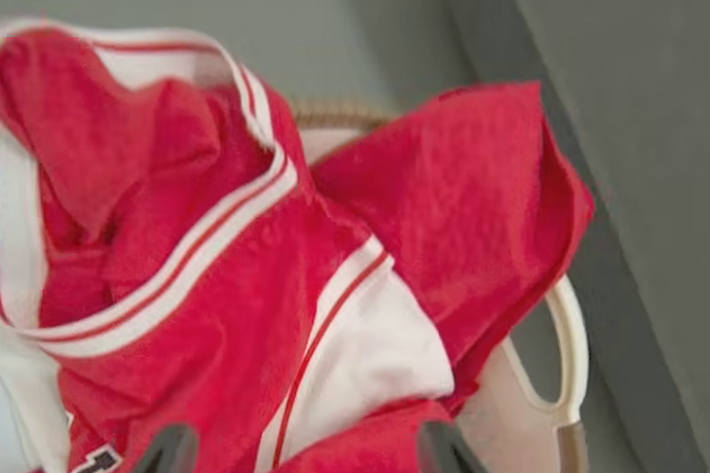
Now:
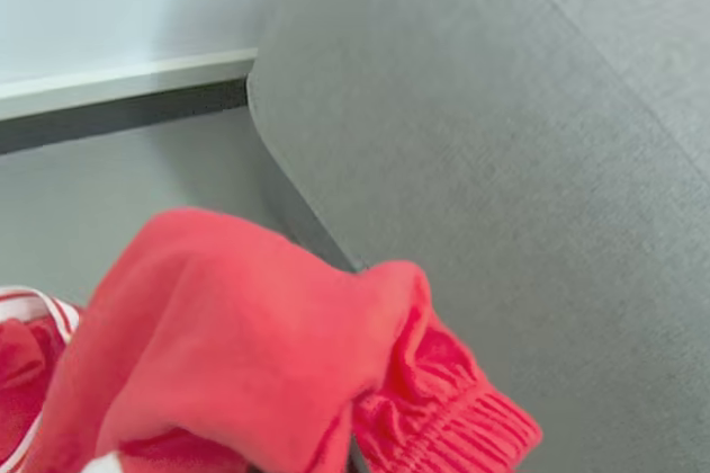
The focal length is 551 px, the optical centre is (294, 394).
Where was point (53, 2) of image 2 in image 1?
out of view
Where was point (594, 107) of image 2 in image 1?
out of view
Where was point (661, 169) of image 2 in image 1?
out of view
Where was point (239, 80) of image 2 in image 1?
out of view
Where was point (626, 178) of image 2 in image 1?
out of view
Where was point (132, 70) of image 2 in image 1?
out of view
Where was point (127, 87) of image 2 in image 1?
out of view
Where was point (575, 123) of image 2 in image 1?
out of view
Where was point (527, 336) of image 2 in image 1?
out of view
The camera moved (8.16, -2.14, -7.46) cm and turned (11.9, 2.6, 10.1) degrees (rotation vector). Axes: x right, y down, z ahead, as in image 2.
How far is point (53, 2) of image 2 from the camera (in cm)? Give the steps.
Match in image 1: out of view, so can't triangulate
Depth by eye ≈ 41.4 cm
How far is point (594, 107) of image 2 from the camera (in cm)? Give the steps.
Match in image 1: out of view, so can't triangulate
Depth by eye ≈ 29.9 cm
